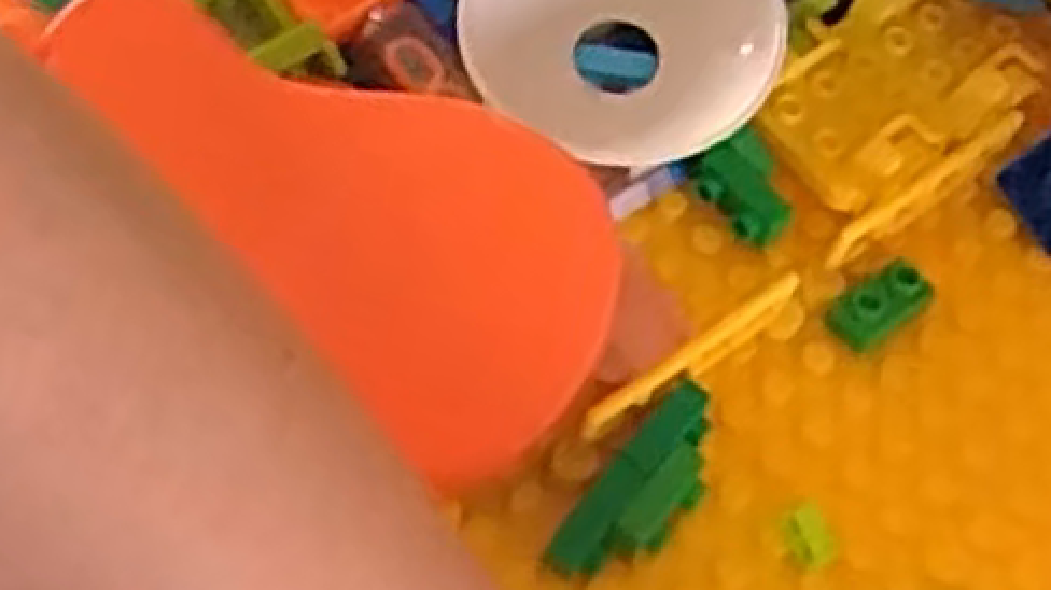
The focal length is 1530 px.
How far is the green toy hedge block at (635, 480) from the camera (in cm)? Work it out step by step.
Opposite edges: (704, 389), (562, 578)
Actual size ≈ 6.4 cm
Size in the image = √((704 − 562)² + (578 − 389)²) = 236 px
Distance from the camera = focal length × actual size ÷ size in the image = 1530 × 6.4 ÷ 236 = 41.5 cm
